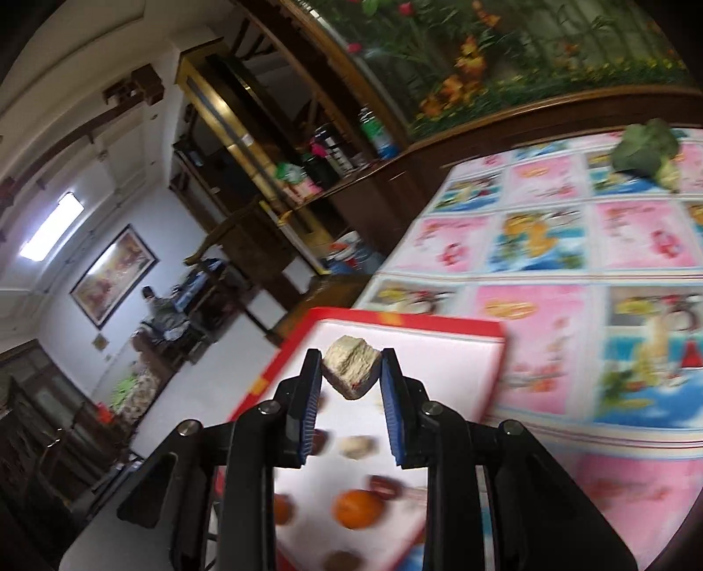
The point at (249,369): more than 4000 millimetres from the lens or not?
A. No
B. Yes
A
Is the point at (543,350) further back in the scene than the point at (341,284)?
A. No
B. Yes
A
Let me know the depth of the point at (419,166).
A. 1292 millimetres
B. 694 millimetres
A
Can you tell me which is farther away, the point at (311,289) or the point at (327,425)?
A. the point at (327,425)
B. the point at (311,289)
B
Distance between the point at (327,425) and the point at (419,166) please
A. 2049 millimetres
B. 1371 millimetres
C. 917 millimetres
B
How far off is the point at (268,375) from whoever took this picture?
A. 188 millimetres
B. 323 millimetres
B
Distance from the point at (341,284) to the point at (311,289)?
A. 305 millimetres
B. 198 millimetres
B
